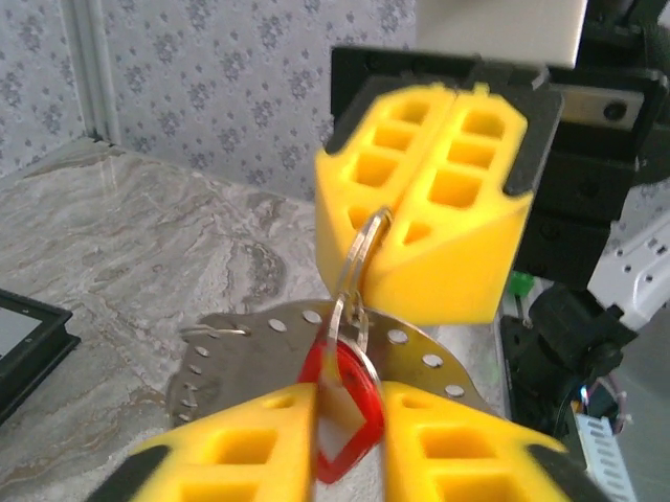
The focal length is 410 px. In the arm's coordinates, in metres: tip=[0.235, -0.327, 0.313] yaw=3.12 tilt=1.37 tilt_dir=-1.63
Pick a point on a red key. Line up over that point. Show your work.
Red key: pixel (361, 387)
Where the gripper would land: (345, 406)
Offset right in the picture ≈ 0.001 m
Offset up in the picture ≈ -0.005 m (as if seen from straight overhead; perspective puts the point's pixel above the landing spot)
Picture right, in the arm's axes = (cos(yaw), sin(yaw)) = (cos(3.12), sin(3.12)) = (-1.000, 0.022)
Picture up, in the arm's axes = (-sin(yaw), cos(yaw)) = (-0.022, -1.000)
Move = offset right · picture right + offset up · picture up = 0.001 · (-1.000, 0.022) + (-0.005) · (-0.022, -1.000) = (-0.001, 0.005) m
Target = tip + move = (0.235, -0.327) + (-0.001, 0.005) = (0.234, -0.322) m
Distance to move = √((-0.001)² + 0.005²) = 0.005 m
Lined up before the move (within 0.02 m)? 0.005 < 0.02, so yes
